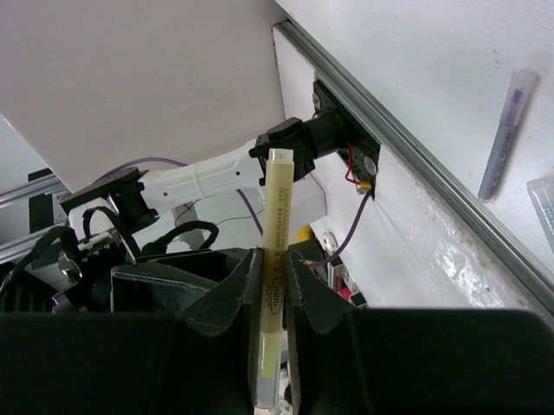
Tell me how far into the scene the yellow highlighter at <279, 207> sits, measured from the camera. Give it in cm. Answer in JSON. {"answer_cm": 12.9}
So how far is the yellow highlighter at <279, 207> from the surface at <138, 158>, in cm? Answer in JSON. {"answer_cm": 72.4}
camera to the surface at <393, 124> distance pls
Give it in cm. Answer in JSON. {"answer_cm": 41.5}
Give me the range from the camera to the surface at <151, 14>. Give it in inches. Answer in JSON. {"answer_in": 23.5}
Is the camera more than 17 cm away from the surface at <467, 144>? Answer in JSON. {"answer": true}
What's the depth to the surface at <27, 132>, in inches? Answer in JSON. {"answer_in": 25.3}
